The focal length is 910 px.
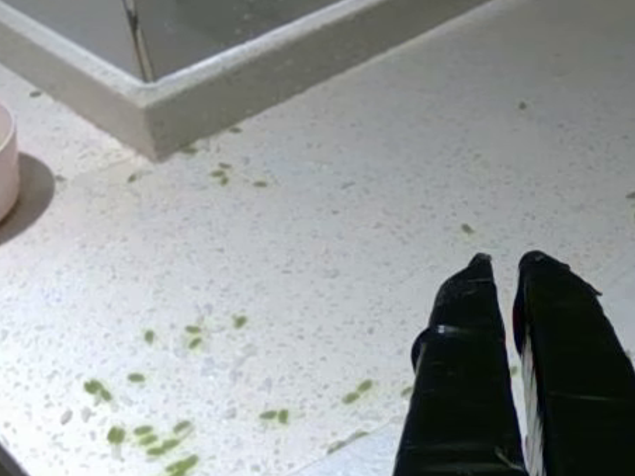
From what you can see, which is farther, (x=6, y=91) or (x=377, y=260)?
(x=6, y=91)

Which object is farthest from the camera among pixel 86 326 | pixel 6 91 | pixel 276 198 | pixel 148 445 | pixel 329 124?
pixel 6 91

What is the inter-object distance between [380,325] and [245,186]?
155mm

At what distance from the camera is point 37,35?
2.181 ft

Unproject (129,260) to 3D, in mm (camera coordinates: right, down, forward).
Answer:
(-103, 14, 523)

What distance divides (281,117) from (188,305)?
0.191m

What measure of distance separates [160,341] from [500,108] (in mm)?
288

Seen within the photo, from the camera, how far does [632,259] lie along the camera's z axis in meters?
0.475

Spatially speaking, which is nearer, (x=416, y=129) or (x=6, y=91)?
(x=416, y=129)

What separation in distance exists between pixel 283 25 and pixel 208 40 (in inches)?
2.42

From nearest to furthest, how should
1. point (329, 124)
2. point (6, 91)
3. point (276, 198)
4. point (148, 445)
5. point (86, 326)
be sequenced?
point (148, 445) < point (86, 326) < point (276, 198) < point (329, 124) < point (6, 91)

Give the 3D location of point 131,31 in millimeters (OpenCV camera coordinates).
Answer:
(-109, -121, 572)

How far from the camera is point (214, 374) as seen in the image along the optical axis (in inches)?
17.49

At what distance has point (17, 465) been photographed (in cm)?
41.8

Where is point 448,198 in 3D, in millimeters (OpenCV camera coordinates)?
(78, -23, 540)

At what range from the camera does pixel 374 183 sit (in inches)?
22.00

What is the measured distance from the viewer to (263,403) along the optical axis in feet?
1.394

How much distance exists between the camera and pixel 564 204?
20.60 inches

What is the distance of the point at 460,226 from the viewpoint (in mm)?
516

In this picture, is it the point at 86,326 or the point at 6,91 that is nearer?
the point at 86,326

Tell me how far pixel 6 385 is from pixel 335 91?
0.310 metres

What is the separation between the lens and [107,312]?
19.28 inches

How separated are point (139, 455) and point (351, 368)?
10.4 centimetres
